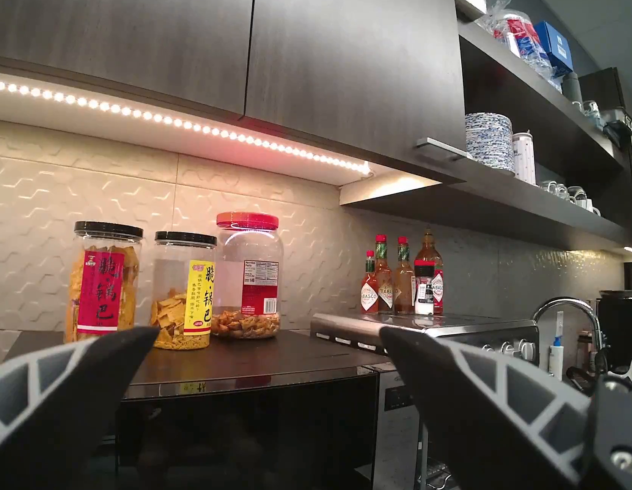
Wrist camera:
(1) So how far away from us is the point at (24, 89) in this picture?
Solution: 379 mm.
(2) Tell me how much more distant the point at (302, 355) is than the point at (182, 24).
Solution: 148 mm.
(3) Tell me the distance from the camera to the point at (301, 97).
Solution: 481 mm.
(4) Distance from camera to the point at (525, 153): does it exceed 2000 mm?
Solution: No.
(5) The point at (485, 298) is how far from the camera?
Solution: 1371 mm.
